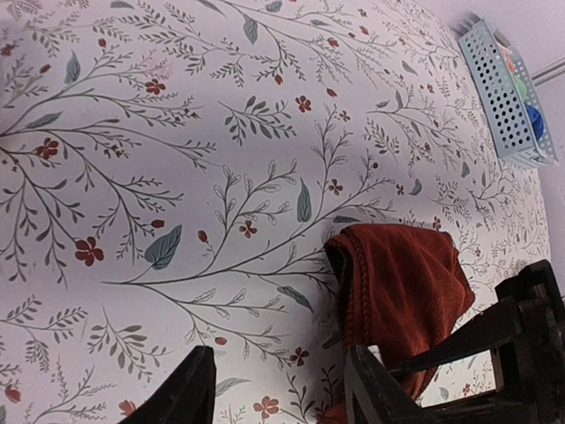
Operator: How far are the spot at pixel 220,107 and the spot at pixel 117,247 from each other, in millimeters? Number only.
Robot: 127
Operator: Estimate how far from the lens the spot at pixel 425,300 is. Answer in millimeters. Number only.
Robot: 204
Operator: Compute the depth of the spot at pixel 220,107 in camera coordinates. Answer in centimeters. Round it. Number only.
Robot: 22
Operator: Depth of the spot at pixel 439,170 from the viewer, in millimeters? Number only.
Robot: 330
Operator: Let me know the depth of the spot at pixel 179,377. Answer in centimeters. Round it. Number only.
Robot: 7
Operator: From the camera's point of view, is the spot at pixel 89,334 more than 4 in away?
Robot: Yes
